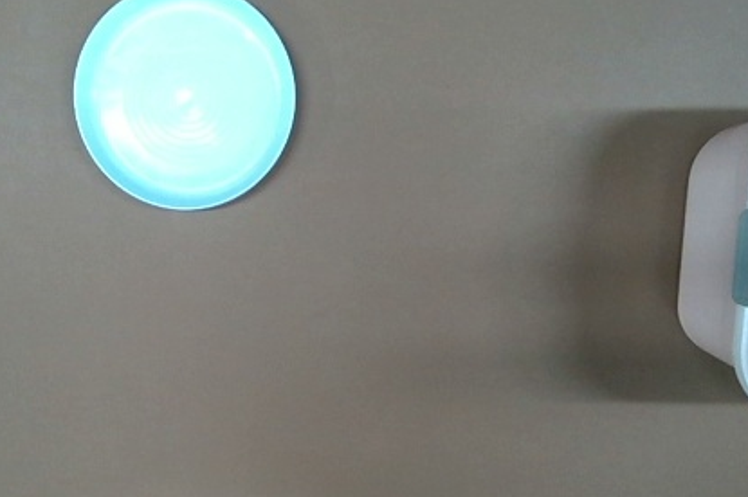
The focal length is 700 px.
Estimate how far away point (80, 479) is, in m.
0.649
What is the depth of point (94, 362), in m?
0.631
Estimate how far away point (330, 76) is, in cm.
59.1
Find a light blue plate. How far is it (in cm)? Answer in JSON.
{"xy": [184, 81], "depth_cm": 58.7}
